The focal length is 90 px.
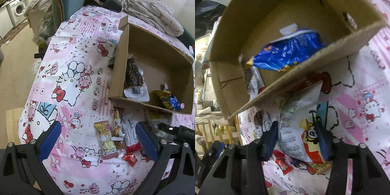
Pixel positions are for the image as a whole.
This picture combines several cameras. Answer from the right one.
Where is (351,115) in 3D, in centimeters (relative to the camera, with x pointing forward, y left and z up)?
(9.8, -7.5, -2.2)

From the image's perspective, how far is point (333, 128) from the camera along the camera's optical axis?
4.45 inches

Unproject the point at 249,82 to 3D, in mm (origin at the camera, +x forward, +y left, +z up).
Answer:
(193, 98, 35)

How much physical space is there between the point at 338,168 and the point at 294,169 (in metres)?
0.151

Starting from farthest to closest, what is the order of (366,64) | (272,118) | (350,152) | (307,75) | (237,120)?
(237,120), (272,118), (307,75), (366,64), (350,152)

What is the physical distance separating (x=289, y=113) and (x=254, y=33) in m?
0.214

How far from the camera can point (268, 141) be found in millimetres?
77

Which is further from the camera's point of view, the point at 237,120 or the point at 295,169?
the point at 237,120

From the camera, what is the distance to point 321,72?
5.10 inches

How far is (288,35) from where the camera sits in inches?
3.45

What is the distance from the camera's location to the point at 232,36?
0.150m

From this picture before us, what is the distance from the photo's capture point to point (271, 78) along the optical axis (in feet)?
0.592

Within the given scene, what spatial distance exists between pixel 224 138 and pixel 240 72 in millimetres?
1783

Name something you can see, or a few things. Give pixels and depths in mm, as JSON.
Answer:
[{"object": "panda snack bag", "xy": [299, 120], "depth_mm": 103}, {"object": "cardboard box", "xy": [230, 90], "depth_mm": 209}, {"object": "blue bag", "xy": [289, 51], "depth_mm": 88}]

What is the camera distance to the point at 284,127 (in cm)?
9.9

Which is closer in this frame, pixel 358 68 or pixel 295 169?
pixel 358 68

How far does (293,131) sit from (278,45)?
0.101 m

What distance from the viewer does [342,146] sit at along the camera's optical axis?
61 millimetres
